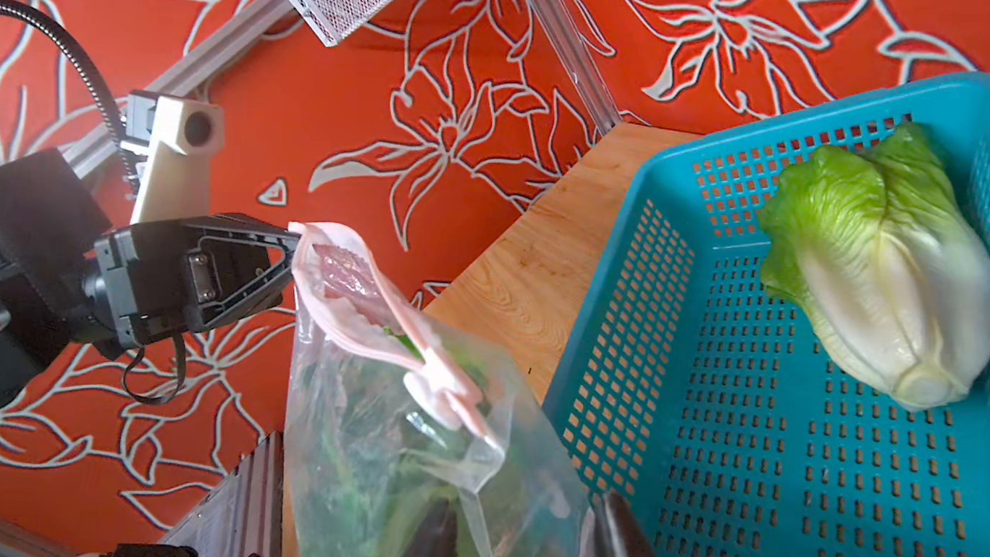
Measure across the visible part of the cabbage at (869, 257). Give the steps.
Physical span: about 17.3 cm
Endpoints: (815, 151), (944, 403)
Apparent span = sqrt((944 - 815)^2 + (403 - 151)^2) = 283 px
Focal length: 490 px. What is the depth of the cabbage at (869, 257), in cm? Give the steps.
Depth = focal length * physical span / apparent span = 490 * 17.3 / 283 = 30.0 cm
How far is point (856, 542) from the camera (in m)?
0.280
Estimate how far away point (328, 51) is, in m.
0.662
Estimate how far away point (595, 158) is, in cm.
78.4
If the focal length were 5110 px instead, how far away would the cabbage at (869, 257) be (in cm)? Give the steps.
Depth = focal length * physical span / apparent span = 5110 * 17.3 / 283 = 312.4 cm
